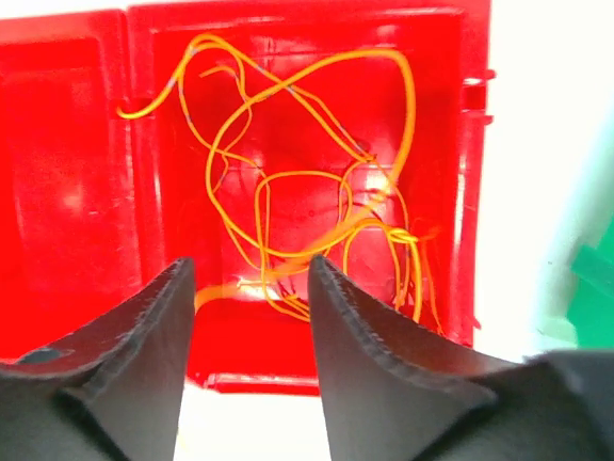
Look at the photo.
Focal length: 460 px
Operator: If this photo were rotated 180 degrees, which side would the red plastic tray at 42,204 be on, right or left?
Robot: right
Operator: Should someone behind the camera, looking the same way, grab the red plastic tray at 42,204 with their left or right hand to avoid reaching across their body?
Robot: left
